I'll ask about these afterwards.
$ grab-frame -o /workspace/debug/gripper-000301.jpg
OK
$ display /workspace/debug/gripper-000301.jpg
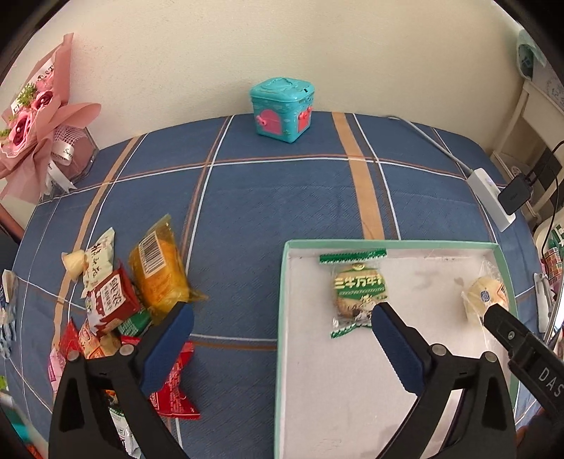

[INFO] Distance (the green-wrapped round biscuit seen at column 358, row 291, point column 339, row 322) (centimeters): 3
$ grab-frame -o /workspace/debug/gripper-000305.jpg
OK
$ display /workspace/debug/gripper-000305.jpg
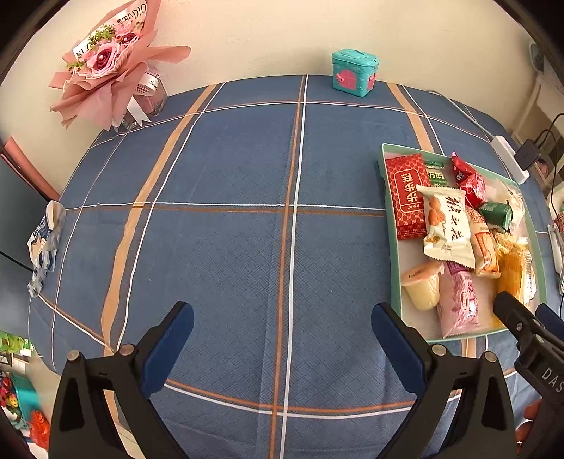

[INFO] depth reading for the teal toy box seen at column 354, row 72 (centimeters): 29
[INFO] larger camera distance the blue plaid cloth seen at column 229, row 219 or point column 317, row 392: blue plaid cloth seen at column 229, row 219
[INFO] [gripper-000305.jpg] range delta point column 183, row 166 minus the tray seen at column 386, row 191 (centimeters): 8
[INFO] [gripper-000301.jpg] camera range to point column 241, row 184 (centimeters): 26
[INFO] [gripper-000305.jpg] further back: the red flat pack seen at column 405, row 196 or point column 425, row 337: red flat pack seen at column 405, row 196
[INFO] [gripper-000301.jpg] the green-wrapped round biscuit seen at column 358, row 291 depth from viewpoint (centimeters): 17
